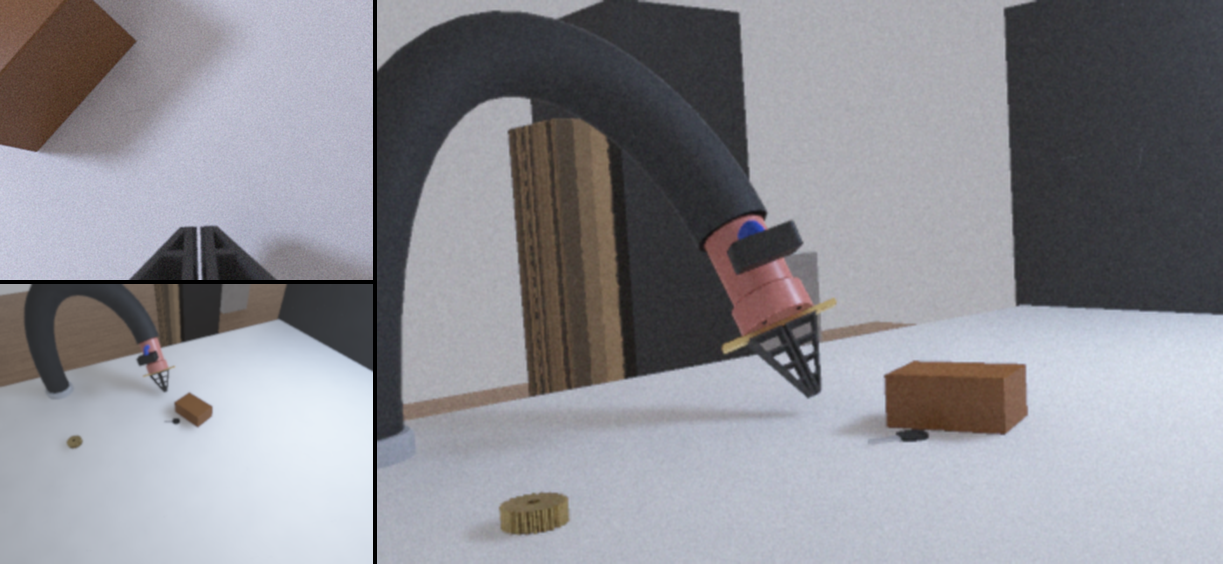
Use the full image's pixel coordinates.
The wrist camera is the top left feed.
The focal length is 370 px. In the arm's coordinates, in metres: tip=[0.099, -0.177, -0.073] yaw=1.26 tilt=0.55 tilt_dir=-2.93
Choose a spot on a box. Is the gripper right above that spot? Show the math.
Box: at (14, 36)
Spot straight below the gripper: (213, 242)
Offset right in the image ~ -0.054 m
Offset up in the image ~ 0.070 m
Image right, in the arm's axes = (cos(yaw), sin(yaw)) = (cos(1.26), sin(1.26)) = (0.306, 0.952)
Image up, in the arm's axes = (-sin(yaw), cos(yaw)) = (-0.952, 0.306)
Move = offset right * image right + offset up * image up = -0.054 * (0.306, 0.952) + 0.070 * (-0.952, 0.306) = (-0.083, -0.030) m
Goal = tip + move = (0.099, -0.177) + (-0.083, -0.030) = (0.016, -0.207) m
Distance to move = sqrt((-0.083)**2 + (-0.030)**2) = 0.088 m
Lined up (within 0.02 m)? 0.088 >= 0.02, so no
